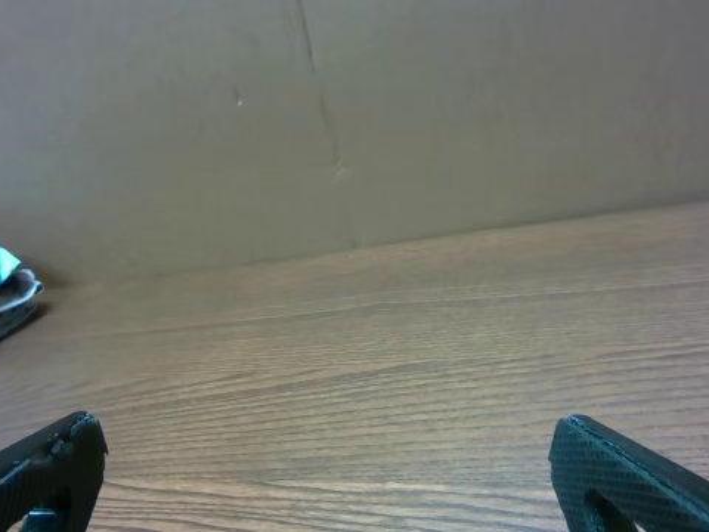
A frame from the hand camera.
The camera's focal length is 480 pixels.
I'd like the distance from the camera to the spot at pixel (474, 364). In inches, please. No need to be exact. 16 in or so.
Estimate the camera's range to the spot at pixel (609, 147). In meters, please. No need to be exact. Roughly 0.55 m.
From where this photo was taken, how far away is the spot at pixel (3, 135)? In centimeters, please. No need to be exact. It's 63 cm away.
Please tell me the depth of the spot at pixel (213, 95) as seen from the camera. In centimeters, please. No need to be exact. Around 57 cm.
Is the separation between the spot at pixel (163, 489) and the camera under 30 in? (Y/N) Y
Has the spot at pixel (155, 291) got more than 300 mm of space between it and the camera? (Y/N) Y
